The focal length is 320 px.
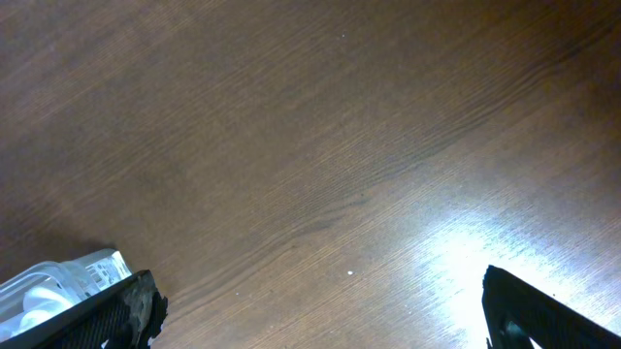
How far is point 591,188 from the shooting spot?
36.9 cm

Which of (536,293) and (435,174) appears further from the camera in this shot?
(435,174)

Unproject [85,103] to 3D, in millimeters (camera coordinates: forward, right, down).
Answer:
(351, -249, -79)

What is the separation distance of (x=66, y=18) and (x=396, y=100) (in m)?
0.38

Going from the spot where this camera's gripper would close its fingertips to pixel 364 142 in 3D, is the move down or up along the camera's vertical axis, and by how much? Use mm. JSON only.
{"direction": "up", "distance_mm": 70}

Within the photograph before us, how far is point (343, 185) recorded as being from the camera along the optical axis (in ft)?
1.18

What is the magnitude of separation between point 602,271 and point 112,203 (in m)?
0.58

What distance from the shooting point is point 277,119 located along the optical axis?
35.7 cm

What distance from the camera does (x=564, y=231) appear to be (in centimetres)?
37.0

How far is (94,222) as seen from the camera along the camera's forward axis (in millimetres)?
354

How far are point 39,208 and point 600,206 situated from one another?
2.134ft

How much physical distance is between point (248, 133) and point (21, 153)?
0.839 feet

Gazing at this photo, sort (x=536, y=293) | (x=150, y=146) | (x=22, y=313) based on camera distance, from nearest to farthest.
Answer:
(x=536, y=293), (x=22, y=313), (x=150, y=146)

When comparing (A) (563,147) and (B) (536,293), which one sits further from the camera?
(A) (563,147)

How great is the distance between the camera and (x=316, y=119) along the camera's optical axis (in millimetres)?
358

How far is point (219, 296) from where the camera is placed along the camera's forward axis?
361mm

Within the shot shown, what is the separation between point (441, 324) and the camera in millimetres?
369

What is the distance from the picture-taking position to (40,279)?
0.26 meters

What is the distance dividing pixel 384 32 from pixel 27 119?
16.31 inches

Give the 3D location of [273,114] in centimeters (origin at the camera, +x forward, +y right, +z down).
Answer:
(35.7, -3.9, -6.6)

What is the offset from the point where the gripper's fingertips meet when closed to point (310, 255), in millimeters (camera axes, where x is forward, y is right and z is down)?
(268, 3, 60)

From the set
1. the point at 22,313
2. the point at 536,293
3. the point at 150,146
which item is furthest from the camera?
the point at 150,146

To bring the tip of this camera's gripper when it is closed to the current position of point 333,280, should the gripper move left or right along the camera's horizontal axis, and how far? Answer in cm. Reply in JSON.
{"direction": "right", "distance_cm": 3.0}

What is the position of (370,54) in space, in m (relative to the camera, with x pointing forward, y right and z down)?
(0.358, 0.071, -0.135)

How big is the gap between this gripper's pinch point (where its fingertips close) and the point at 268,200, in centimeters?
26.8

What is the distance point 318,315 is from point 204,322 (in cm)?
13.2
